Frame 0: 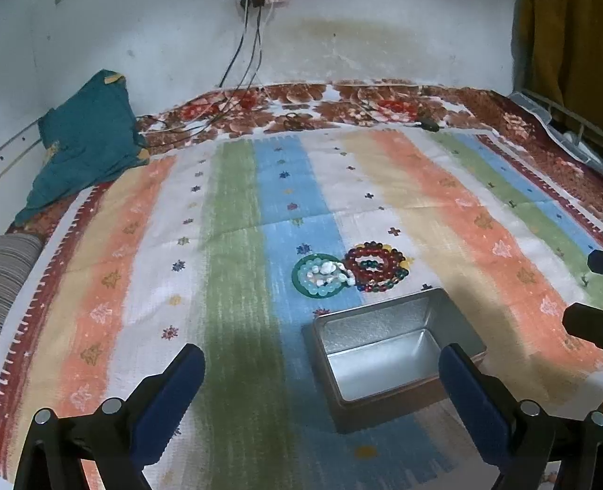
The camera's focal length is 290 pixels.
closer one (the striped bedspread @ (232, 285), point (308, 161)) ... The striped bedspread @ (232, 285).
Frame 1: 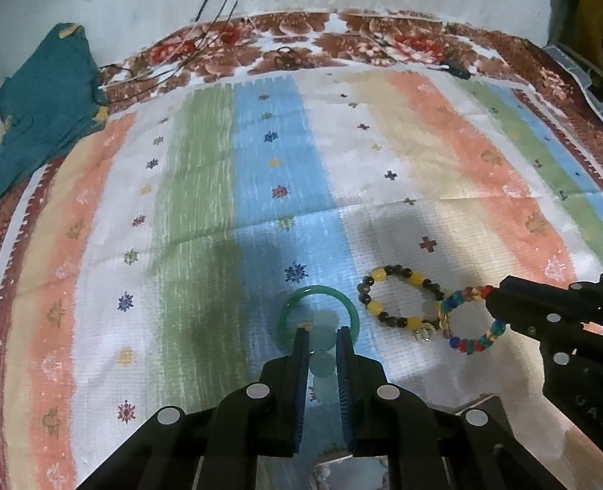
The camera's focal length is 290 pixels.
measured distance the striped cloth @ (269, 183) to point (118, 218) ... 21.4cm.
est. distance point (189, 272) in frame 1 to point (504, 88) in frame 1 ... 84.6cm.
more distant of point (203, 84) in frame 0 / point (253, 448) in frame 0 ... Point (203, 84) in frame 0.
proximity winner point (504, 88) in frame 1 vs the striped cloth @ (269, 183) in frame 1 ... The striped cloth @ (269, 183) in frame 1.
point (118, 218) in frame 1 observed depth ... 33.5cm.
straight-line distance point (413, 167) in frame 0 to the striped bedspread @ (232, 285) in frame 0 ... 47.2cm.
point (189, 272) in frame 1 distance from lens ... 28.5cm.
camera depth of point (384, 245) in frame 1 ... 28.9cm.
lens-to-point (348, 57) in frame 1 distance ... 57.7cm.
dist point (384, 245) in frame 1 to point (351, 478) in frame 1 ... 22.3cm.
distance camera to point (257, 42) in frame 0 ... 83.6cm.
